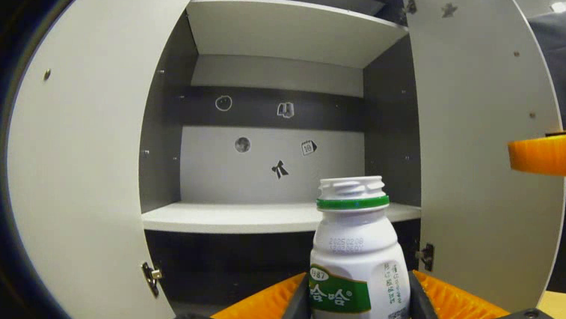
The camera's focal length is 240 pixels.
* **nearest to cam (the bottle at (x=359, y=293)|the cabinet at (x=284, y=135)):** The bottle
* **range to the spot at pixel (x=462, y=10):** 0.241 metres
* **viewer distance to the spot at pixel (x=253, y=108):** 0.614 metres
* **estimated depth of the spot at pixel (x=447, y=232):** 0.297 metres
